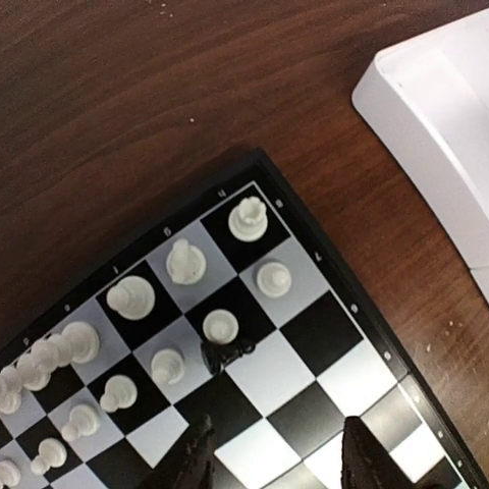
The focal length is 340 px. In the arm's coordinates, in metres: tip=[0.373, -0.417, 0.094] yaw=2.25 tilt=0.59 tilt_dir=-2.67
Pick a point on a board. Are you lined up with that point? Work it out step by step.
Board: pixel (328, 362)
Where the gripper would land: (259, 386)
Gap right in the image ≈ 0.033 m
Gap up in the image ≈ 0.011 m
Image right, in the arm's axes = (cos(yaw), sin(yaw)) = (cos(2.25), sin(2.25)) = (-0.628, 0.778)
Image up, in the arm's axes = (-sin(yaw), cos(yaw)) = (-0.778, -0.628)
Move = gap right * image right + gap up * image up = 0.033 * (-0.628, 0.778) + 0.011 * (-0.778, -0.628) = (-0.029, 0.019) m
Target = tip + move = (0.373, -0.417) + (-0.029, 0.019) = (0.344, -0.398) m
Length of the move = sqrt((-0.029)^2 + 0.019^2) = 0.035 m
Lined up (within 0.02 m)? 0.035 >= 0.02, so no
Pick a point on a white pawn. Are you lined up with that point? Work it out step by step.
White pawn: pixel (119, 396)
Where the gripper would land: (259, 386)
Gap right in the image ≈ -0.066 m
Gap up in the image ≈ -0.007 m
Image right, in the arm's axes = (cos(yaw), sin(yaw)) = (cos(2.25), sin(2.25)) = (-0.628, 0.778)
Image up, in the arm's axes = (-sin(yaw), cos(yaw)) = (-0.778, -0.628)
Move = gap right * image right + gap up * image up = -0.066 * (-0.628, 0.778) + (-0.007) * (-0.778, -0.628) = (0.047, -0.047) m
Target = tip + move = (0.373, -0.417) + (0.047, -0.047) = (0.420, -0.464) m
Length of the move = sqrt(0.047^2 + (-0.047)^2) = 0.066 m
Lined up (within 0.02 m)? 0.066 >= 0.02, so no
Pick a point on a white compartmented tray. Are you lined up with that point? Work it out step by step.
White compartmented tray: pixel (480, 102)
Where the gripper would land: (259, 386)
Gap right in the image ≈ 0.161 m
Gap up in the image ≈ 0.184 m
Image right, in the arm's axes = (cos(yaw), sin(yaw)) = (cos(2.25), sin(2.25)) = (-0.628, 0.778)
Image up, in the arm's axes = (-sin(yaw), cos(yaw)) = (-0.778, -0.628)
Move = gap right * image right + gap up * image up = 0.161 * (-0.628, 0.778) + 0.184 * (-0.778, -0.628) = (-0.244, 0.010) m
Target = tip + move = (0.373, -0.417) + (-0.244, 0.010) = (0.129, -0.407) m
Length of the move = sqrt((-0.244)^2 + 0.010^2) = 0.244 m
Lined up (within 0.02 m)? 0.244 >= 0.02, so no
